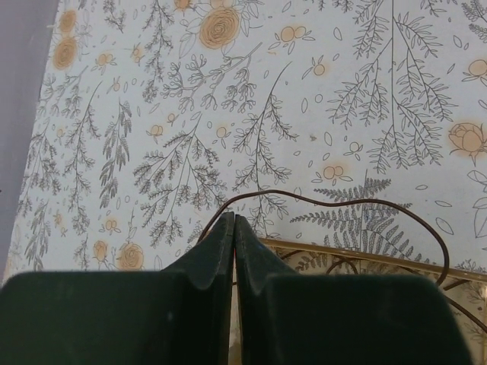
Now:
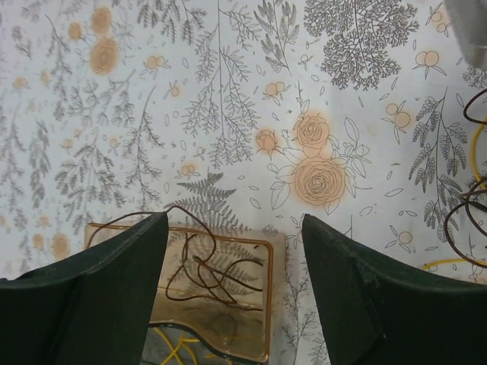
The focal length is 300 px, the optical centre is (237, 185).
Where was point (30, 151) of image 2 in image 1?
[105, 138]
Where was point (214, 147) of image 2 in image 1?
[377, 143]
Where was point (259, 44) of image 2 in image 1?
[460, 8]
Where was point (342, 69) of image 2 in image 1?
out of view
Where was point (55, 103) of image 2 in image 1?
[147, 82]
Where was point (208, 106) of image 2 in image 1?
[371, 89]
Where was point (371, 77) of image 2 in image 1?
out of view
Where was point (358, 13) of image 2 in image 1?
out of view
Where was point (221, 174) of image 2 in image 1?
[388, 181]
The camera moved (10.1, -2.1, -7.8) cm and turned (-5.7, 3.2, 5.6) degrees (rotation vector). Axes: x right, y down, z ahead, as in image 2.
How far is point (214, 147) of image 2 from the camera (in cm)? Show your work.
Same point in image 1: (377, 143)
Lens distortion: small
Corrected for the turn = (377, 143) rotated by (5.7, -3.2, -5.6) degrees = (354, 101)
Parallax in x = 354 - 214 = 140 px
Pixels from centre = 354 - 237 = 117 px
Depth = (focal length * move right - pixels from centre * move ahead) / parallax = (300 * 10.1 - 117 * (-7.8)) / 140 = (3030 - (-912.6)) / 140 = 3942.6 / 140 = 28.2 cm
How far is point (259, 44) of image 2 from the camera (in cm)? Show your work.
Same point in image 1: (460, 8)
Lens distortion: small
Corrected for the turn = (460, 8) rotated by (5.7, -3.2, -5.6) degrees = (429, -48)
Parallax in x = 429 - 259 = 170 px
Pixels from centre = 429 - 237 = 192 px
Depth = (focal length * move right - pixels from centre * move ahead) / parallax = (300 * 10.1 - 192 * (-7.8)) / 170 = (3030 - (-1497.6)) / 170 = 4527.6 / 170 = 26.6 cm
